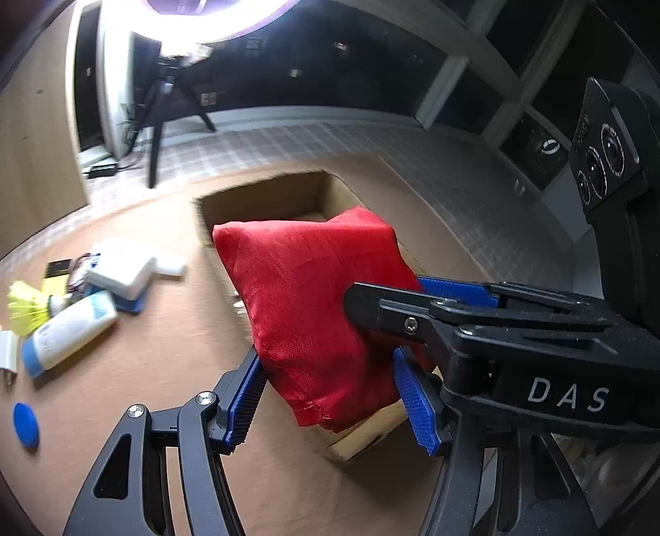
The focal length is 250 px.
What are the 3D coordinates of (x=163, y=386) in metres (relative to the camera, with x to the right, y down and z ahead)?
(-0.148, 0.092, 0.173)

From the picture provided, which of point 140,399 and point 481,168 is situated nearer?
point 140,399

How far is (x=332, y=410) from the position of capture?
0.343ft

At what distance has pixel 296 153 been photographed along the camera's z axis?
41.4cm

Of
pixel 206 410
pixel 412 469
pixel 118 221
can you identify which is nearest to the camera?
pixel 206 410

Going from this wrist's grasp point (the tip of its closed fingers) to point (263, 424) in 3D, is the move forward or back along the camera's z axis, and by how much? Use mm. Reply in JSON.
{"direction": "forward", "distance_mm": 56}

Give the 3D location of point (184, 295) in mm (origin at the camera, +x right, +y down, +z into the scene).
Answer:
(-147, 15, 223)

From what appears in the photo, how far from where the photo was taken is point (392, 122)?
677mm

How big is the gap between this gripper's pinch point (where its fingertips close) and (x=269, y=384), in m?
0.110

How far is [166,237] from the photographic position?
248mm

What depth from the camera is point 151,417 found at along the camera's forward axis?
62 mm

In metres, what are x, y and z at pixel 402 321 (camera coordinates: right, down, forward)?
(0.026, 0.015, 0.090)

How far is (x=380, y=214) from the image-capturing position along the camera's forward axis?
0.378 metres

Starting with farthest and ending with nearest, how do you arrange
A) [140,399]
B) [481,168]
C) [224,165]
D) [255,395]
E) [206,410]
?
[481,168]
[224,165]
[140,399]
[255,395]
[206,410]

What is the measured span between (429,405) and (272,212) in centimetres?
26.9

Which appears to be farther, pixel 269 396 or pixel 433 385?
pixel 269 396

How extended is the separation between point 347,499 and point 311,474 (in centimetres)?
4.4

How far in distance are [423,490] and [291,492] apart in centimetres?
13.5

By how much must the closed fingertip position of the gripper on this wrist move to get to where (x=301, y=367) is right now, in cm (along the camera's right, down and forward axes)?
(-1.3, 0.2, -2.6)

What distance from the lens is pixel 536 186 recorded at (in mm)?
1023

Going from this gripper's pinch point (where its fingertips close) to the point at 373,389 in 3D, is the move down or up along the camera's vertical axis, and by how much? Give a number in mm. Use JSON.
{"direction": "down", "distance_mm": 19}

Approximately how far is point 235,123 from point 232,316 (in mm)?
415

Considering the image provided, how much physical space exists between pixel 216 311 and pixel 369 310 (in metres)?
0.175

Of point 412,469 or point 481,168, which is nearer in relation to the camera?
point 412,469

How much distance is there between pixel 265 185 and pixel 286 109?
368 mm

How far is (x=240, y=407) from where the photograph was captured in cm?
7.6

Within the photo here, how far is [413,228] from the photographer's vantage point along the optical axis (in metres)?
0.386
